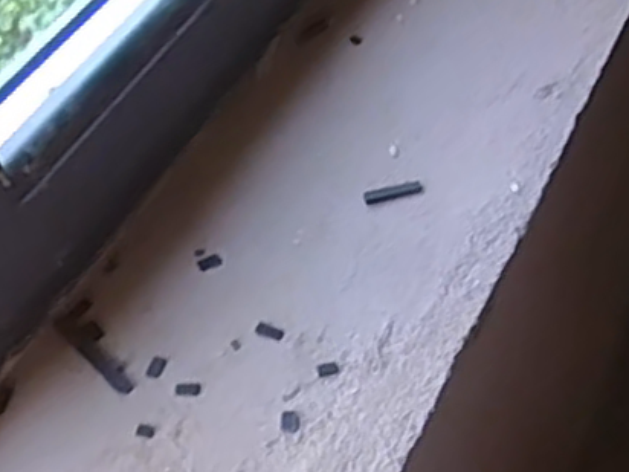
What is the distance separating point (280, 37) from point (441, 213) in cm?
21.0

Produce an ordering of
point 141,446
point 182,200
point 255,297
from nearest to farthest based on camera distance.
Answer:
point 141,446 < point 255,297 < point 182,200

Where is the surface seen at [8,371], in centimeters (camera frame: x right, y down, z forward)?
(-17.4, 7.8, 54.6)

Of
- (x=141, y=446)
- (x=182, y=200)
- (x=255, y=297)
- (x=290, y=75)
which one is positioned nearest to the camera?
(x=141, y=446)

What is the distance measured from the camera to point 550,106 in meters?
0.657

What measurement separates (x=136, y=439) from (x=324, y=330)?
12.2cm

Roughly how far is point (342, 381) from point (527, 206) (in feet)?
0.565

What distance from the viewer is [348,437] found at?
19.66 inches

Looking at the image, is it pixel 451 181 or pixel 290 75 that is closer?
pixel 451 181

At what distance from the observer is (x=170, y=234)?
1.996 feet

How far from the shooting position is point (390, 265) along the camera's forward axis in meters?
0.577

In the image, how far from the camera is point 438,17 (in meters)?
0.738

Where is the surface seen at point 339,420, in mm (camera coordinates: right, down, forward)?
(14, 102, 507)

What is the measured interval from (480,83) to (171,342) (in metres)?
0.303

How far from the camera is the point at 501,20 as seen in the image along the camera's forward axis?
72.7cm

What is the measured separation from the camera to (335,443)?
19.61 inches

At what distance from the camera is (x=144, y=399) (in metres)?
0.530

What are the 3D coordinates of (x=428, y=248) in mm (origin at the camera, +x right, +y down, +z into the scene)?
(72, 8, 582)

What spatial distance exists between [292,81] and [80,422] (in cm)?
29.7

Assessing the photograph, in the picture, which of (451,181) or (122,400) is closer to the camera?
(122,400)

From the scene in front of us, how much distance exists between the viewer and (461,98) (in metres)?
0.679

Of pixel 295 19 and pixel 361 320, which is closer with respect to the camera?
pixel 361 320

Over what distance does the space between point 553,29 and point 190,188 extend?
0.301 m
